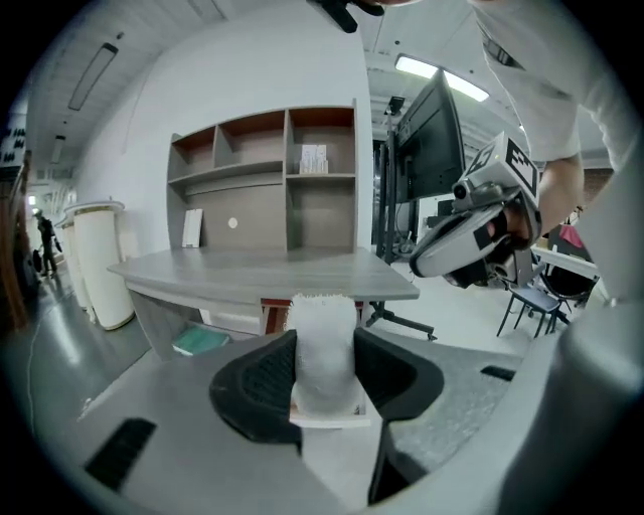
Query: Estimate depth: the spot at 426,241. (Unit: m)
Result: roughly 0.145 m
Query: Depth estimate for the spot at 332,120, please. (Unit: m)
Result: roughly 0.507 m
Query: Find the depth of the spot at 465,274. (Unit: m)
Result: roughly 0.123 m
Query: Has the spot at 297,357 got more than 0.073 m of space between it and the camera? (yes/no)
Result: yes
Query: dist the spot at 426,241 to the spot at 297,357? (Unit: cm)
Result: roughly 16.3 cm
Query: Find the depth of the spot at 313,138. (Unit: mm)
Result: roughly 572 mm
